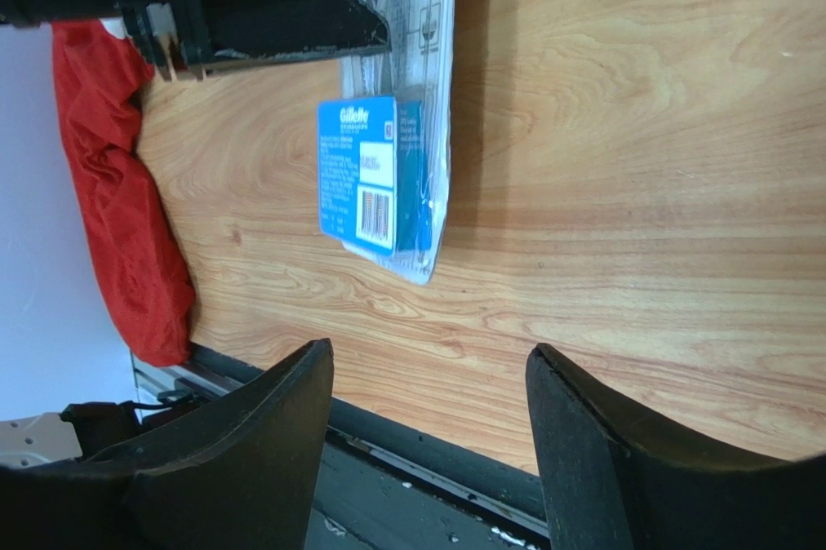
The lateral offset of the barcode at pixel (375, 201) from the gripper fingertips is 2.5 cm left.
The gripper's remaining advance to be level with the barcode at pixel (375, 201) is 11.2 cm.
